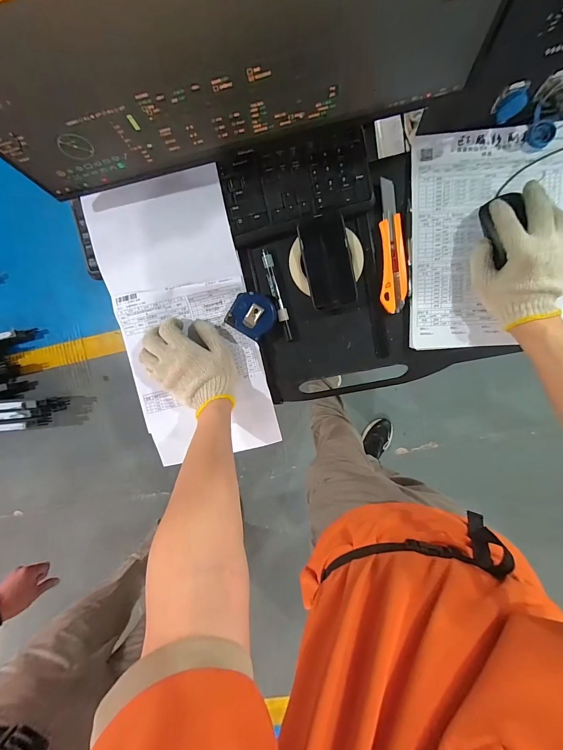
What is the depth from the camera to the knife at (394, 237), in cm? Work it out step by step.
Opposite edges: (392, 181), (393, 314)
Real span across the view ~ 19.5 cm
Span in pixels = sqrt((393 - 392)**2 + (314 - 181)**2) = 133 px
Focal length ~ 330 px
Depth = focal length * real span / span in pixels = 330 * 19.5 / 133 = 48.4 cm
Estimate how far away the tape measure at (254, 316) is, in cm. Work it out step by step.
Opposite edges: (233, 303), (273, 326)
Real span across the view ~ 7.1 cm
Span in pixels = sqrt((273 - 233)**2 + (326 - 303)**2) = 46 px
Depth = focal length * real span / span in pixels = 330 * 7.1 / 46 = 50.9 cm
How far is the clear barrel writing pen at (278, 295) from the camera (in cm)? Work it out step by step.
Opposite edges: (265, 249), (289, 341)
Real span across the view ~ 14.7 cm
Span in pixels = sqrt((289 - 265)**2 + (341 - 249)**2) = 95 px
Depth = focal length * real span / span in pixels = 330 * 14.7 / 95 = 51.1 cm
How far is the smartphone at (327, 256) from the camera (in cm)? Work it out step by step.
Opposite edges: (318, 216), (336, 309)
Real span across the view ~ 13.8 cm
Span in pixels = sqrt((336 - 318)**2 + (309 - 216)**2) = 95 px
Depth = focal length * real span / span in pixels = 330 * 13.8 / 95 = 47.9 cm
